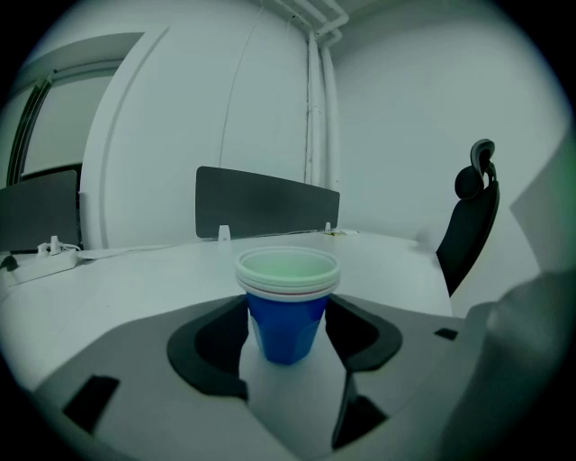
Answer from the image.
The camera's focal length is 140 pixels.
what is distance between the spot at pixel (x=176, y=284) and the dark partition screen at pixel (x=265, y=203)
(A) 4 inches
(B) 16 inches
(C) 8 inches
(B)
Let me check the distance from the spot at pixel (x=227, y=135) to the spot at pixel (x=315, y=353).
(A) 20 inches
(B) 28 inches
(B)
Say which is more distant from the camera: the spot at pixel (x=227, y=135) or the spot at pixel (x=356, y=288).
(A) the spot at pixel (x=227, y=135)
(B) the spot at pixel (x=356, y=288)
(A)
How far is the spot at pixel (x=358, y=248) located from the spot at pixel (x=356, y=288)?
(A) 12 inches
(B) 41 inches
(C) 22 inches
(A)
